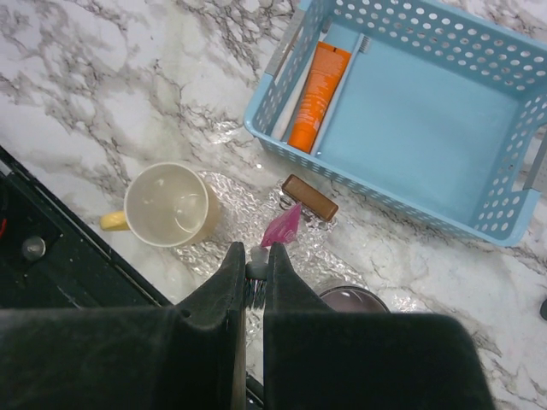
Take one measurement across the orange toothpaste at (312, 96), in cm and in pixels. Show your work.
Physical span ≈ 3.3 cm
Endpoints: (304, 93), (329, 103)
Span in pixels = √((329 - 304)² + (103 - 93)²) = 27 px
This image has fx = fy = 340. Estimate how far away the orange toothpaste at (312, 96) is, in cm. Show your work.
Distance = focal length · physical span / span in pixels = 340 · 3.3 / 27 = 41.6 cm
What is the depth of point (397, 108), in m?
0.420
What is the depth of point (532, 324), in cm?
38.8
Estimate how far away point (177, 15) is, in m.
0.448
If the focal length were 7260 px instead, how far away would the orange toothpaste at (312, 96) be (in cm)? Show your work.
Distance = focal length · physical span / span in pixels = 7260 · 3.3 / 27 = 887.3 cm
